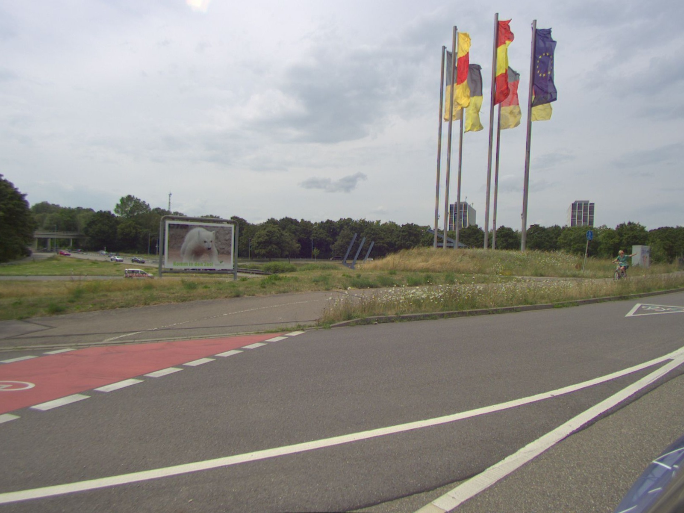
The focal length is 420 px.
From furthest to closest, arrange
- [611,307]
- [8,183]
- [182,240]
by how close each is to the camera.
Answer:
1. [8,183]
2. [182,240]
3. [611,307]

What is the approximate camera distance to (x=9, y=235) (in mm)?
48404

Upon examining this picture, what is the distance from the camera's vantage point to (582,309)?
12673mm

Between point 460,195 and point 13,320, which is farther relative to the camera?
point 460,195

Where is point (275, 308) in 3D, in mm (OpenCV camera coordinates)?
(-1892, 1384, 11864)

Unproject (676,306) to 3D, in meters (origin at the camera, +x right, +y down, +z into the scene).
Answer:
(10.04, 1.45, 13.16)

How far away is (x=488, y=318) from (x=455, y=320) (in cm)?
104

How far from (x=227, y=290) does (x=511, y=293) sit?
9.53 m

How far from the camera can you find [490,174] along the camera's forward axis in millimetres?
34819

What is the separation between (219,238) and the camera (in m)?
47.9

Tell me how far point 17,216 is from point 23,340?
53.5 metres

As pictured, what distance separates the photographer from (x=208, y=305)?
11876 millimetres

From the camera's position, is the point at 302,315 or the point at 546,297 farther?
the point at 546,297

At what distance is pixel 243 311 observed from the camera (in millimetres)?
11168

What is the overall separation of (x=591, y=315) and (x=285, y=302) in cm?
824

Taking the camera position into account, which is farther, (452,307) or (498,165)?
(498,165)

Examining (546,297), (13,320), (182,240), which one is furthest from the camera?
(182,240)

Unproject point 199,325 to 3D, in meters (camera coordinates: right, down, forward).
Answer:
(-3.26, 1.51, 9.58)

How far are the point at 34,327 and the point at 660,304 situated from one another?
56.8ft

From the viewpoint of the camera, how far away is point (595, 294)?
1523 centimetres

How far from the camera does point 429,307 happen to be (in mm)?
11428

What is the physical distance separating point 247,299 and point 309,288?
288cm

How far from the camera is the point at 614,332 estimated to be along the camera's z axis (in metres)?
8.68
